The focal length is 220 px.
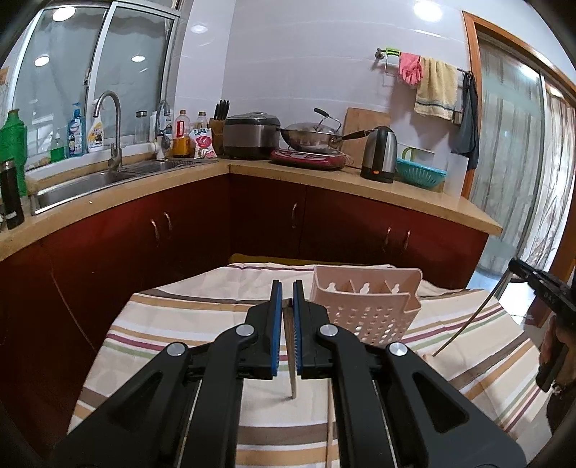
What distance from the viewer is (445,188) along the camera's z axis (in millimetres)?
902

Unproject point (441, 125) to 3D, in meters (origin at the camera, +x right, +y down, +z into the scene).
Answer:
(0.863, -0.602, 0.917)

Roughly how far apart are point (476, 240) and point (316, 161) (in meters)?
0.710

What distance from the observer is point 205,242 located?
0.888 meters

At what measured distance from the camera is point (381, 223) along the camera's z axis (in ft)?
2.391

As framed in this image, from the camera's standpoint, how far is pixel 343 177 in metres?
0.812

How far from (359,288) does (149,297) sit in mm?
424

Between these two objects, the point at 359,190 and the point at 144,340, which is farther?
the point at 359,190

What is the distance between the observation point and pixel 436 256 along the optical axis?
2.225ft

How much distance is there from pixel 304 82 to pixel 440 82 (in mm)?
827

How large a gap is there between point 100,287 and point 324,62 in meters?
1.547

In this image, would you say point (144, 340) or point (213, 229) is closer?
point (144, 340)

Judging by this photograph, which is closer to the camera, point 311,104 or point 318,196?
point 318,196

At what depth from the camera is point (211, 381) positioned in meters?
0.048

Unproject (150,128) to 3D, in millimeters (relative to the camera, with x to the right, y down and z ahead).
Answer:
(-783, -595, 980)

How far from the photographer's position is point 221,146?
110.3 centimetres

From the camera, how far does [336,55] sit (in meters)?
1.006

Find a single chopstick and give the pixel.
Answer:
(292, 378)
